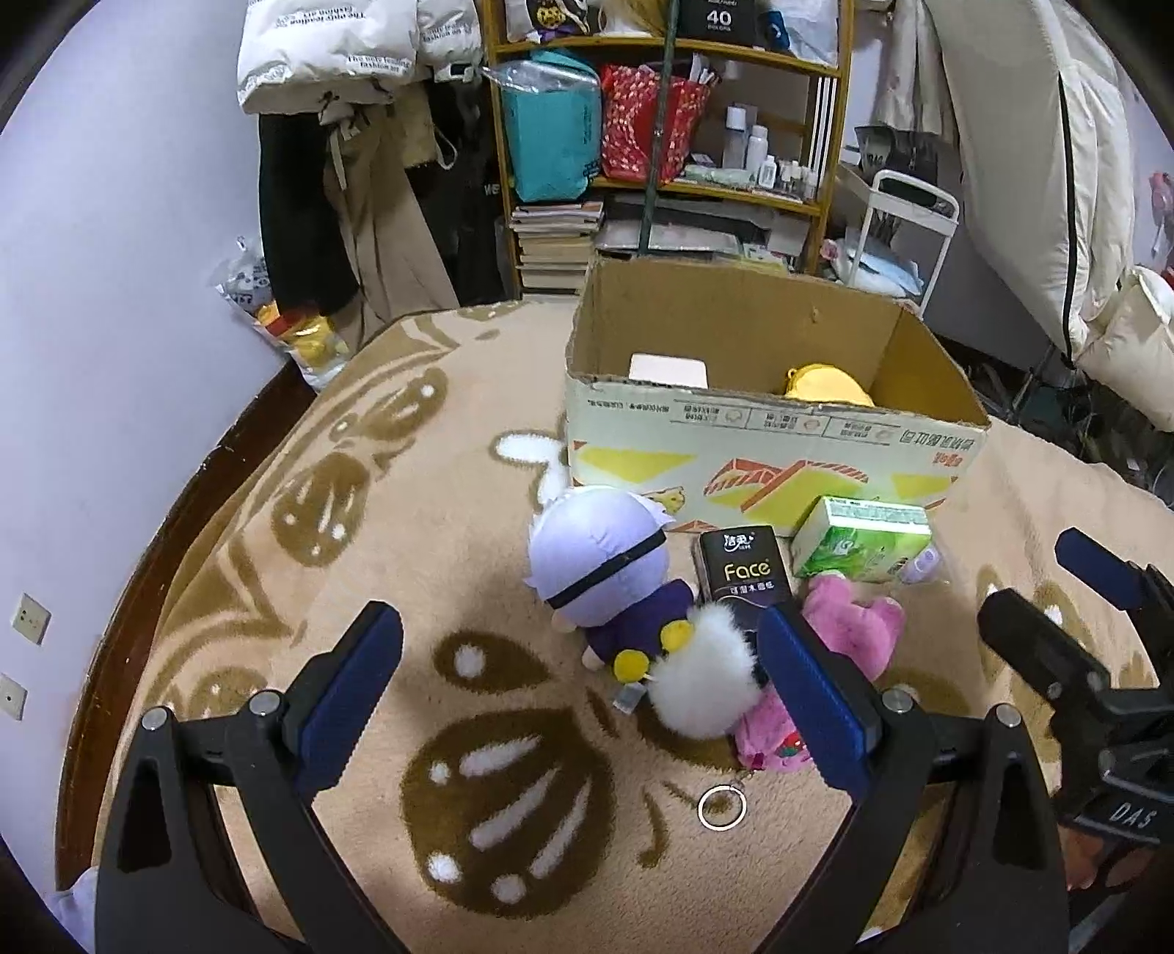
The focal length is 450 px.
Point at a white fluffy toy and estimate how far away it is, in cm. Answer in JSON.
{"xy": [596, 544], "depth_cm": 20.8}
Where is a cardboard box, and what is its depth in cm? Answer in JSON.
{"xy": [727, 452], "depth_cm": 21.2}
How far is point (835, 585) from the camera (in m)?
0.215
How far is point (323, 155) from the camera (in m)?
0.595
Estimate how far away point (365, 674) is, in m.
0.083
